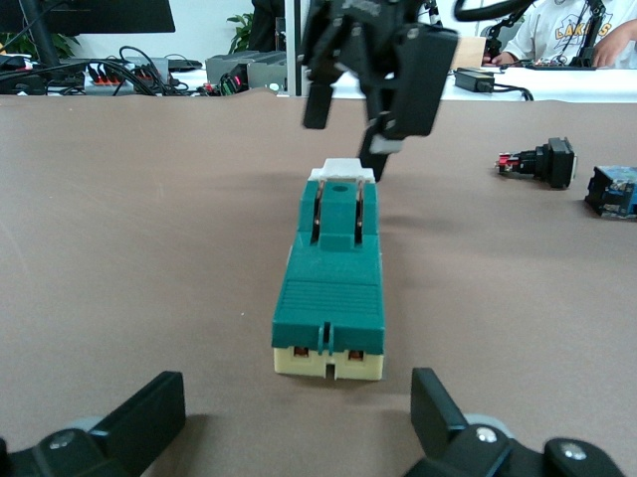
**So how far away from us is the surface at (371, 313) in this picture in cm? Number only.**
14.9

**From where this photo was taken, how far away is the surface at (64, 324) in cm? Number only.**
18.5

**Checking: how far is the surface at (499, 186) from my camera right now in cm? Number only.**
34.6

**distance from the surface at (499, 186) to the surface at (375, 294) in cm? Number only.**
24.3

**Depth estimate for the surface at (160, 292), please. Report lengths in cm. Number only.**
20.7

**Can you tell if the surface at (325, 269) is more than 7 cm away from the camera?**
Yes.

